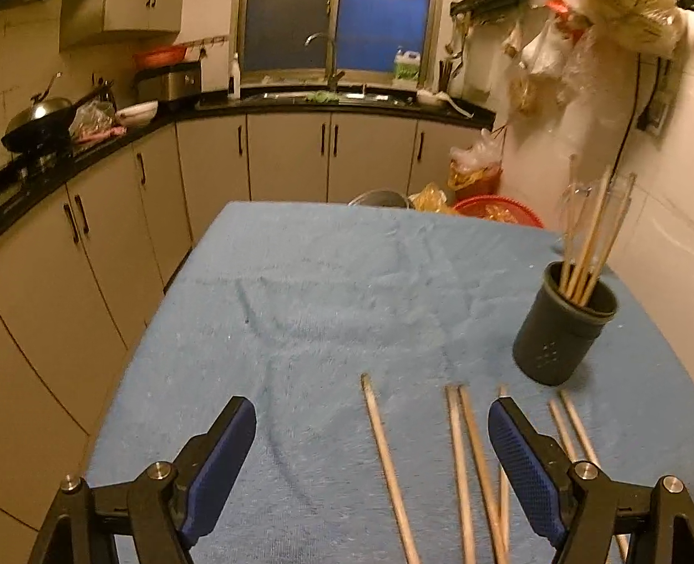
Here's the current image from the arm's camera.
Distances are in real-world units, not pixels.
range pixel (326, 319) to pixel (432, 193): 65.6 cm.
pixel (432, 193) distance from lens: 88.4 cm.
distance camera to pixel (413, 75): 166.7 cm.
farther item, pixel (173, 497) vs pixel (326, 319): Pixel (326, 319).
